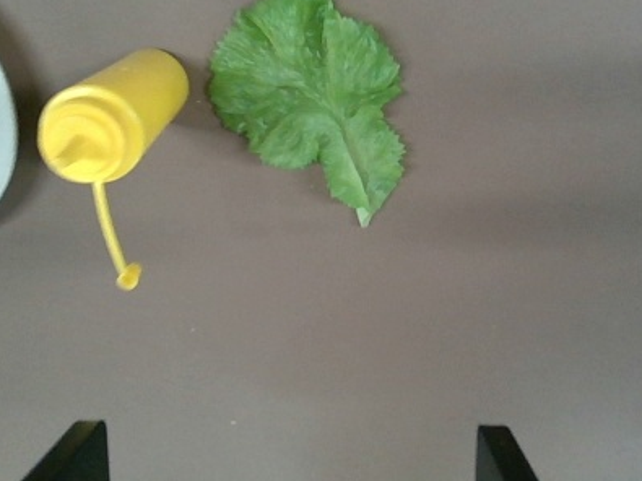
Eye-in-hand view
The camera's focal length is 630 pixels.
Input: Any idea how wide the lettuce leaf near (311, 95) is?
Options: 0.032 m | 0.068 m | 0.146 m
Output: 0.146 m
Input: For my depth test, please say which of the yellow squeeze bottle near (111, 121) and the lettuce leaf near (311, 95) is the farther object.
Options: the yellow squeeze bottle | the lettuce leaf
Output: the lettuce leaf
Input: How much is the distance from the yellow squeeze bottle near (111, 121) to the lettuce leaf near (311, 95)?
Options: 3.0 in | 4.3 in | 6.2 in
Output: 6.2 in
